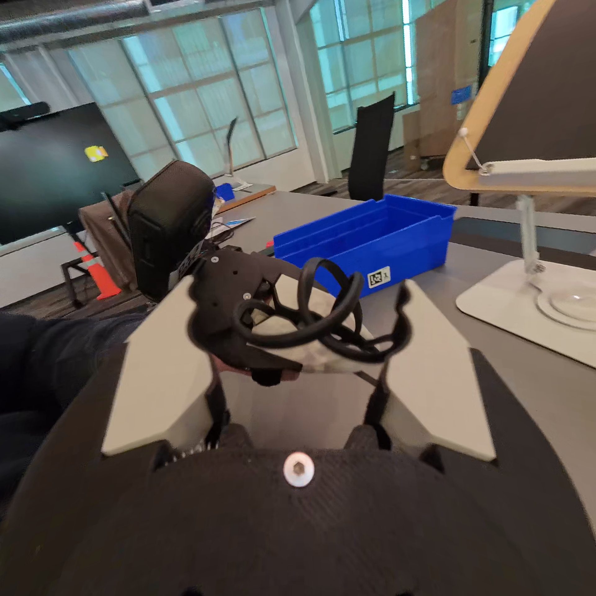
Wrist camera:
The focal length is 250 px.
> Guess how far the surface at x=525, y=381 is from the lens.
0.25 m
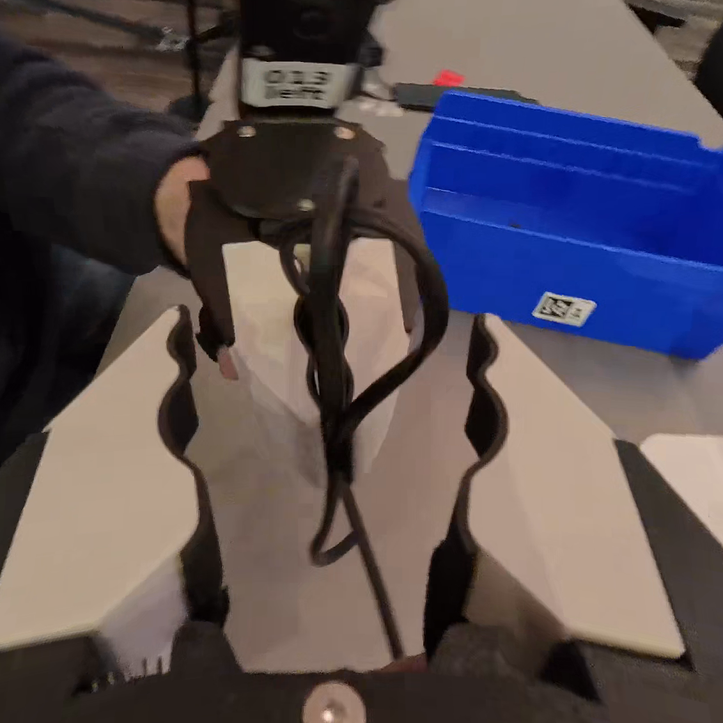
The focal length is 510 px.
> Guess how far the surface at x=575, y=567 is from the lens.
0.07 m
